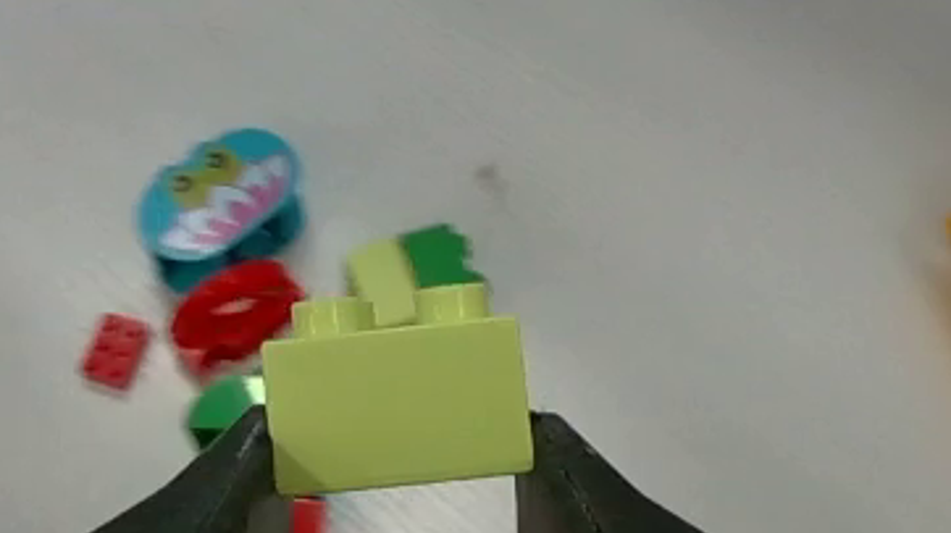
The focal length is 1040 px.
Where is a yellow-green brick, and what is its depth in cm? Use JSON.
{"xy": [376, 408], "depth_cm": 12.4}
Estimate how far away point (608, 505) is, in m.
0.103
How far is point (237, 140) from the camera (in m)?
0.375
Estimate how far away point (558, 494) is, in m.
0.109
